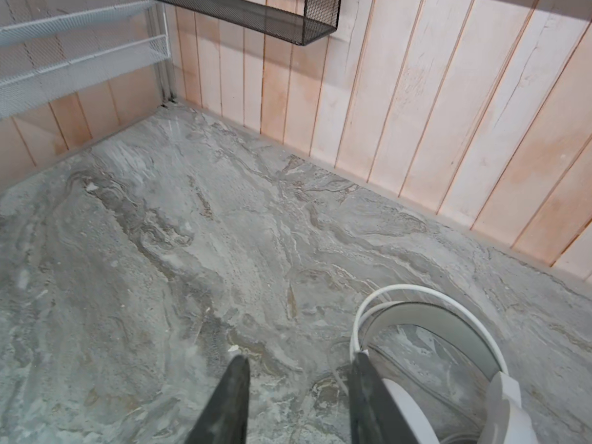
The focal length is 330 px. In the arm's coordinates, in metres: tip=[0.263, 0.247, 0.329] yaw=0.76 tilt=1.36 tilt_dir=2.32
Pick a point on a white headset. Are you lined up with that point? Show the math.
White headset: pixel (507, 425)
Going straight down, the gripper lands: below the picture
Gap right in the picture ≈ 0.200 m
Gap up in the picture ≈ 0.055 m
Picture right, in the arm's axes = (cos(yaw), sin(yaw)) = (cos(0.76), sin(0.76)) = (0.725, 0.689)
Picture up, in the arm's axes = (-sin(yaw), cos(yaw)) = (-0.689, 0.725)
Move = gap right · picture right + gap up · picture up = 0.200 · (0.725, 0.689) + 0.055 · (-0.689, 0.725) = (0.107, 0.178) m
Target = tip + move = (0.263, 0.247) + (0.107, 0.178) = (0.370, 0.425) m
Distance to move = √(0.107² + 0.178²) = 0.208 m
Lined up (within 0.02 m)? 0.208 ≥ 0.02, so no
